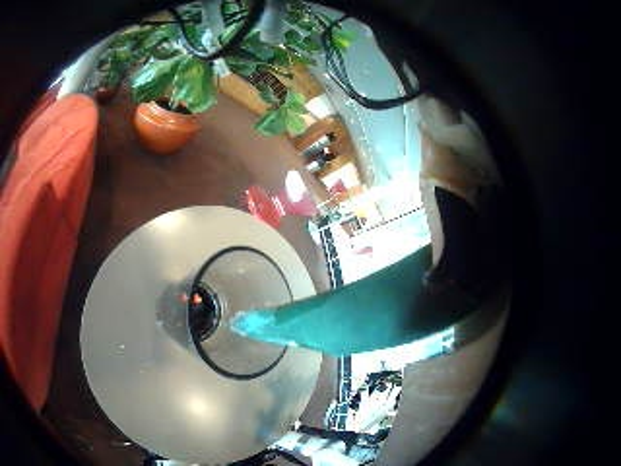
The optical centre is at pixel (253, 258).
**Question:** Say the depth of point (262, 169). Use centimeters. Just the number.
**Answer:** 249.5

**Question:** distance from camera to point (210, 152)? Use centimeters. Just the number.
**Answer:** 166.8

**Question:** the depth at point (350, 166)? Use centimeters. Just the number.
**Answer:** 480.8

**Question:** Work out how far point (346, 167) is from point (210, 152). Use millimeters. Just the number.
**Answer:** 6186

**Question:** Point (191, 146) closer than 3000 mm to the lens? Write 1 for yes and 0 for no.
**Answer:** 1

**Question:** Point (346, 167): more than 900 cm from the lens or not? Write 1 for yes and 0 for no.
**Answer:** 0

